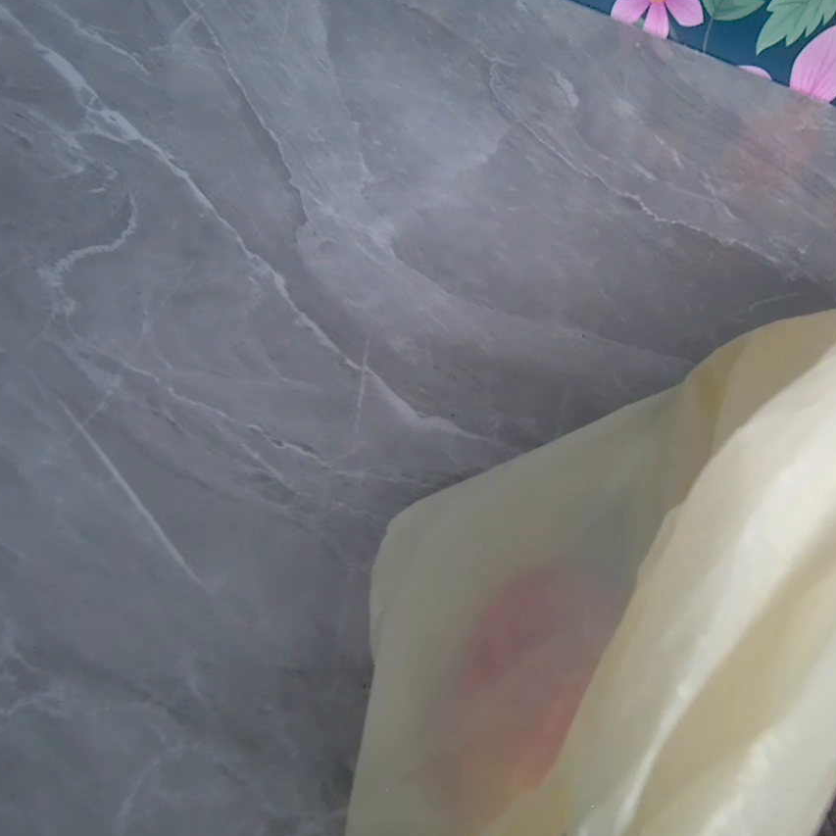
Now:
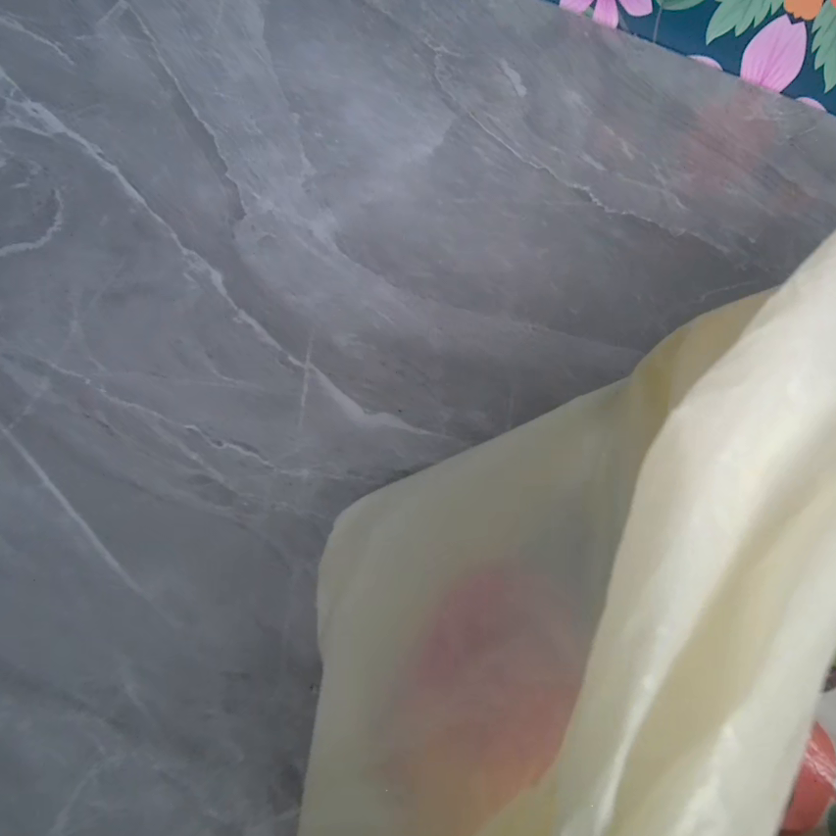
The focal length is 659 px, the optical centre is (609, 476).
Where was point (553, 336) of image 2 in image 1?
[602, 344]
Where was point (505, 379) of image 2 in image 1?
[555, 386]
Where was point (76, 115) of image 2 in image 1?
[151, 122]
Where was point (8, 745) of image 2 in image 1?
[77, 731]
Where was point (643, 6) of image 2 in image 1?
[694, 16]
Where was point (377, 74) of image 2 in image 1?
[435, 84]
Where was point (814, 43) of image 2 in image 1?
out of view
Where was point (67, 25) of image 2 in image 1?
[143, 37]
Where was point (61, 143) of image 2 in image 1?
[136, 150]
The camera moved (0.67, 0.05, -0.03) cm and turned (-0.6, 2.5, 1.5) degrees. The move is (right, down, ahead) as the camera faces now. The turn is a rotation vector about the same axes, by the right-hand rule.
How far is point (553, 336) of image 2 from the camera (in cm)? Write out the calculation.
Same point in image 1: (602, 344)
Lens distortion: small, but non-square pixels can throw off triangulation
Depth ≈ 25.8 cm
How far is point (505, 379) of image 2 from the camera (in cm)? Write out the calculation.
Same point in image 1: (555, 386)
Lens distortion: small
With the camera's turn undone = (555, 386) rotated by (0.6, -2.5, -1.5) degrees = (523, 380)
Disparity in x = 523 - 505 = 18 px
Pixels from centre = 523 - 609 = -86 px
Depth = (focal length · move right - pixels from centre · move ahead) / disparity = (659 · 0.67 - (-86) · (-0.03)) / 18 = (441.53 - 2.58) / 18 = 438.95 / 18 = 24.4 cm
